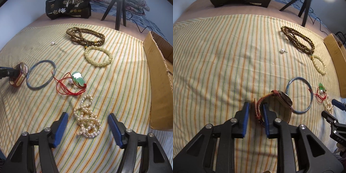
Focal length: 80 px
So how far away from us is the surface at x=270, y=149 in this picture?
[A] 0.226 m
[B] 0.902 m
[C] 0.113 m
[D] 0.451 m
[C]

So how far away from us is the yellow striped cloth seen at x=208, y=66 in this picture?
[A] 0.119 m
[B] 0.218 m
[A]

So how far away from us is the surface at x=200, y=82 in this picture?
[A] 0.111 m
[B] 0.057 m
[C] 0.029 m
[A]

So how far away from us is the surface at x=223, y=98 in this picture?
[A] 0.497 m
[B] 0.116 m
[C] 0.240 m
[D] 1.029 m
[B]

So how far away from us is the surface at x=270, y=102 in this picture?
[A] 0.075 m
[B] 0.130 m
[B]

So how far away from us is the surface at x=297, y=118 in this picture?
[A] 0.602 m
[B] 1.275 m
[C] 0.284 m
[D] 0.134 m
[D]

